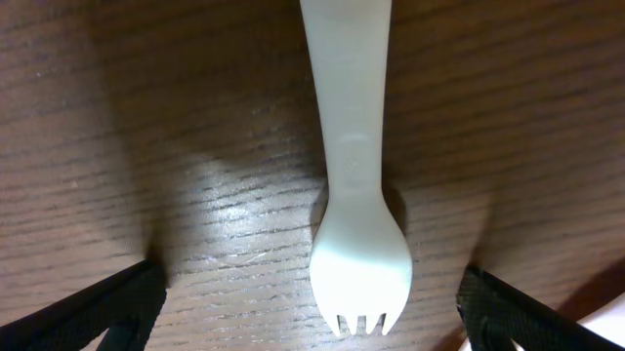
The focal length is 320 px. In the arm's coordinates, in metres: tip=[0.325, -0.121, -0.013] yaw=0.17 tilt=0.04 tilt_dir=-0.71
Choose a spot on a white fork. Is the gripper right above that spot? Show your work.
White fork: at (361, 261)
Spot straight below the gripper: (308, 285)
Error right in the image ≈ 0.013 m
Error up in the image ≈ 0.020 m
Image right, in the arm's axes = (cos(yaw), sin(yaw)) = (cos(0.17), sin(0.17)) = (0.986, 0.169)
Image up, in the arm's axes = (-sin(yaw), cos(yaw)) = (-0.169, 0.986)
Move = error right × image right + error up × image up = 0.013 × (0.986, 0.169) + 0.020 × (-0.169, 0.986) = (0.009, 0.022) m
New position = tip + move = (0.325, -0.121) + (0.009, 0.022) = (0.334, -0.099) m
Distance to move = √(0.009² + 0.022²) = 0.024 m
Lined up (within 0.02 m)? 0.024 ≥ 0.02, so no
